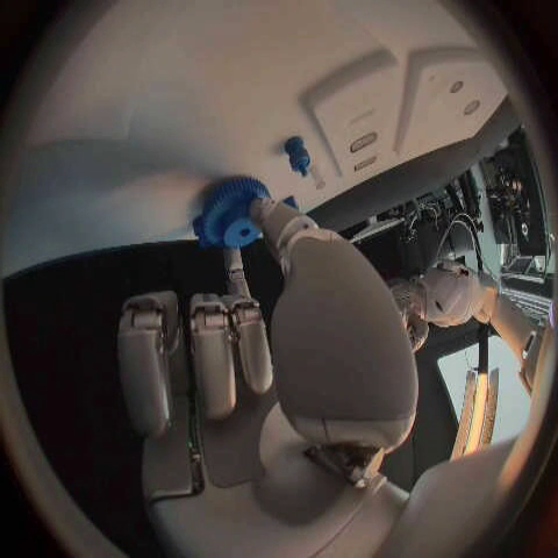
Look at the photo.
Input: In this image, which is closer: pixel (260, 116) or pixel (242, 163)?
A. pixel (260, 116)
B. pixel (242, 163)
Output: A. pixel (260, 116)
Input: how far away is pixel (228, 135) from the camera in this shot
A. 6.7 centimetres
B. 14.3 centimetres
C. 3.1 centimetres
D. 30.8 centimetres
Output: A. 6.7 centimetres
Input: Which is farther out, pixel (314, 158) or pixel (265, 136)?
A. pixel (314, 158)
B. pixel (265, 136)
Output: A. pixel (314, 158)
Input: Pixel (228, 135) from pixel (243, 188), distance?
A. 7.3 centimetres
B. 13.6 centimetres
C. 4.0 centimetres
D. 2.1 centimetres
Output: C. 4.0 centimetres
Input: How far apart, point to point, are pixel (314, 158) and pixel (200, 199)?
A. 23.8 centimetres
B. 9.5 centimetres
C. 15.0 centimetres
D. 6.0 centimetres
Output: B. 9.5 centimetres
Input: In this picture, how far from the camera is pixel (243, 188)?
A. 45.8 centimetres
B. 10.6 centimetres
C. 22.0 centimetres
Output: B. 10.6 centimetres
